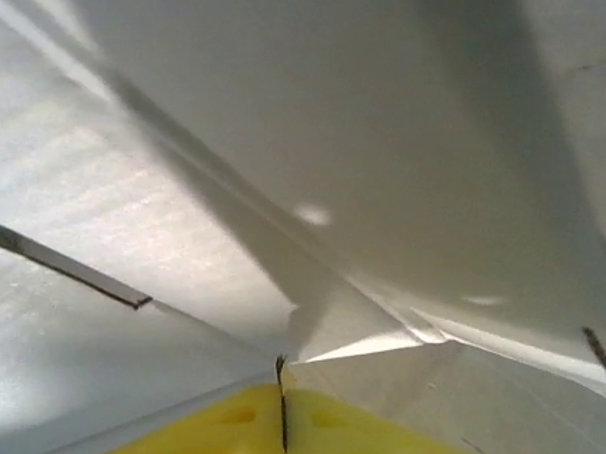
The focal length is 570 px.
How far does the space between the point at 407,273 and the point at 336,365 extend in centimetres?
3.9

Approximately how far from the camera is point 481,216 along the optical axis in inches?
4.34

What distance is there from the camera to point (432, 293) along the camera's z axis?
121mm

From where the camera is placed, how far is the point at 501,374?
0.385 ft

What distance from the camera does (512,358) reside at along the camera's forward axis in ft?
0.377

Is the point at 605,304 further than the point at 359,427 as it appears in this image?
Yes

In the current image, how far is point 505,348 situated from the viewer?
11.6cm

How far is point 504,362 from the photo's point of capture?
117 millimetres

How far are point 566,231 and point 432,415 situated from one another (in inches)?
2.12

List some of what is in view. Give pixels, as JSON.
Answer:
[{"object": "pale cardboard", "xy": [297, 43]}]

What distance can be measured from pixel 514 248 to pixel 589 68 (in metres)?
0.034

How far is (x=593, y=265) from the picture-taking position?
10.1cm

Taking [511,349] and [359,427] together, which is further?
[511,349]

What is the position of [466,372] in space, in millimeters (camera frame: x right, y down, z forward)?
(35, 31, 123)

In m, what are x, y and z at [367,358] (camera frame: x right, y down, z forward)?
(0.015, 0.032, 0.139)

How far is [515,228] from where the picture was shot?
10.7cm
